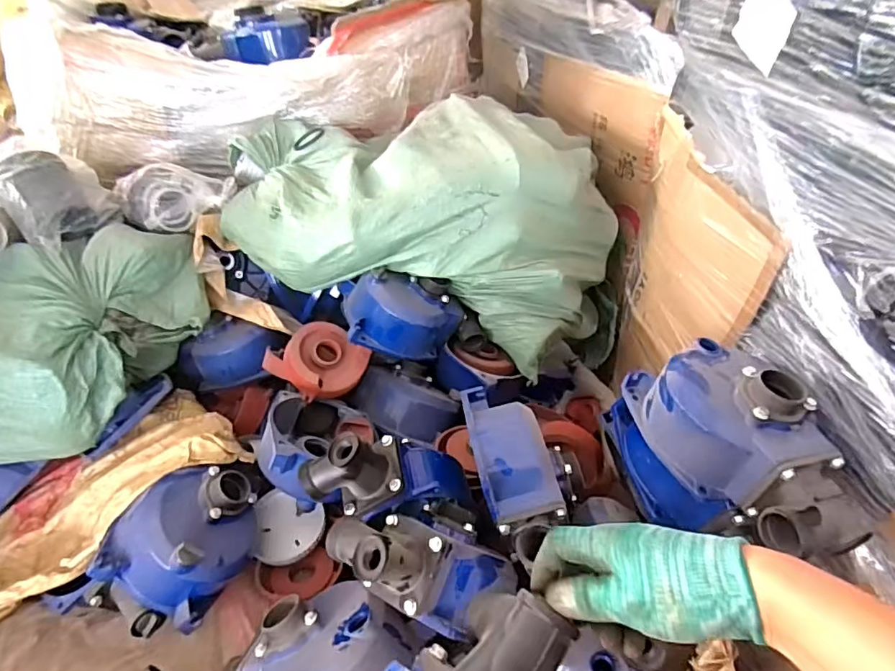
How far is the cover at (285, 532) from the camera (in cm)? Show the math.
Opposite edges: (277, 489), (277, 566)
Real size ≈ 13.6 cm
Apparent size = 566 − 489 = 77 px
Focal length ≈ 530 px
Distance = focal length × real size / apparent size = 530 × 13.6 / 77 = 93.6 cm
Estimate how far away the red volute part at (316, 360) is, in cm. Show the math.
Opposite edges: (289, 339), (357, 385)
Real size ≈ 16.4 cm
Apparent size = √((357 − 289)² + (385 − 339)²) = 82 px
Distance = focal length × real size / apparent size = 530 × 16.4 / 82 = 106.0 cm
